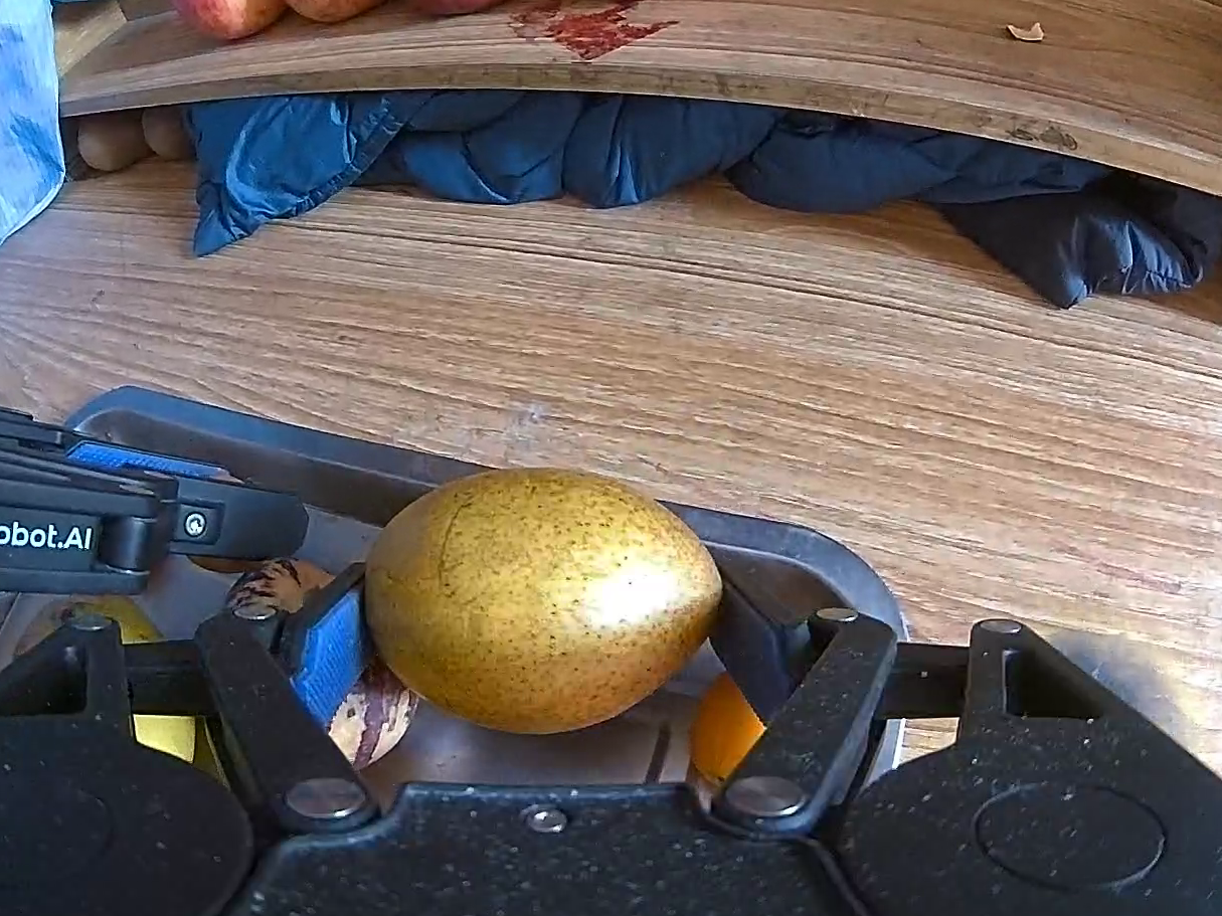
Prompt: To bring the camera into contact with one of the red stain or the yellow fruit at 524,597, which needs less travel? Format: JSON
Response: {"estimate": "the yellow fruit"}

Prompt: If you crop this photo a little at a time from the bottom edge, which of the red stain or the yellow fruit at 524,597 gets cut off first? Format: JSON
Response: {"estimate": "the yellow fruit"}

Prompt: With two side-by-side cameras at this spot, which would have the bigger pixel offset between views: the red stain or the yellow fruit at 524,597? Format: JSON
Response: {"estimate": "the yellow fruit"}

